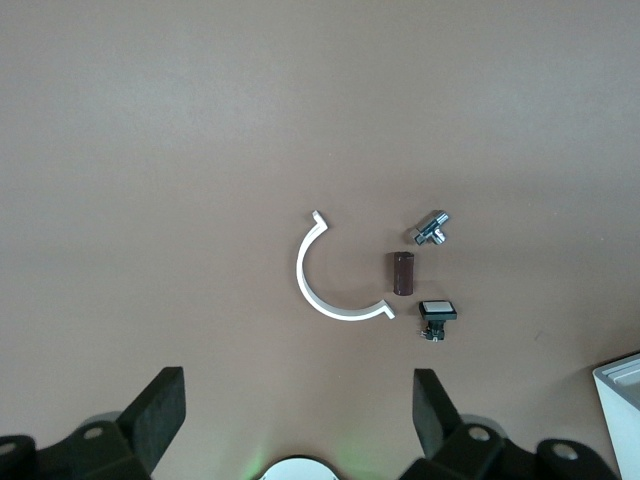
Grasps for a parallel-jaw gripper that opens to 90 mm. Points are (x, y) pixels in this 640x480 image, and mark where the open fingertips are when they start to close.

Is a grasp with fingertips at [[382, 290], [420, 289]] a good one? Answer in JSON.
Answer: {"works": true}

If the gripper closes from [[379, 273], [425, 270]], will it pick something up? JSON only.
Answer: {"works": true}

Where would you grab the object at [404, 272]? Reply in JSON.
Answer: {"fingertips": [[387, 272], [417, 272]]}

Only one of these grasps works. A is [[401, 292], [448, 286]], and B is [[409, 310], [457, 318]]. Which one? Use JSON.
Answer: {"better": "B", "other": "misses"}

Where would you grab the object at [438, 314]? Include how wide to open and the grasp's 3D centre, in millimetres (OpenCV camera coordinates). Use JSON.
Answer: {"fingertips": [[412, 314], [459, 307]], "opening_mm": 73, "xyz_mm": [175, 104, 602]}

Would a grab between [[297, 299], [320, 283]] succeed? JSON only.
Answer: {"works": true}

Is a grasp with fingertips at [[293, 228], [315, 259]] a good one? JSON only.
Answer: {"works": true}

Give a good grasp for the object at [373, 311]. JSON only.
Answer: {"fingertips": [[302, 300], [319, 288]]}

